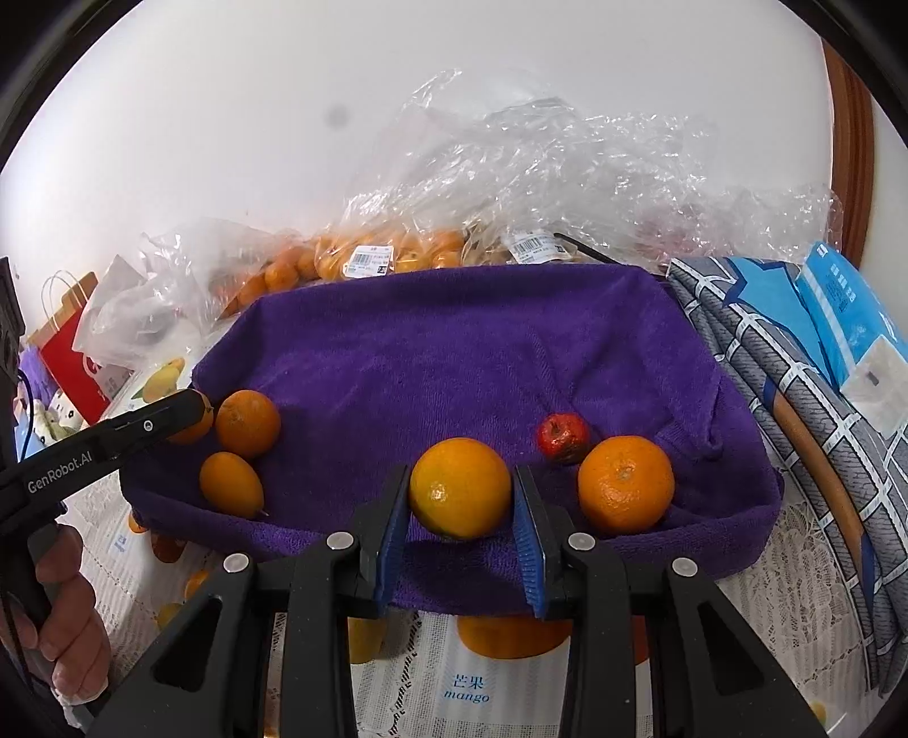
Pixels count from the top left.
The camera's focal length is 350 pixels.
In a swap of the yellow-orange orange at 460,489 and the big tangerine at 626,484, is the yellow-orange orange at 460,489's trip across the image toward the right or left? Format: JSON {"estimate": "right"}
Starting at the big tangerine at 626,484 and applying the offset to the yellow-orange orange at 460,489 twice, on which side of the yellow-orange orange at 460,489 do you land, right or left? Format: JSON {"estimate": "left"}
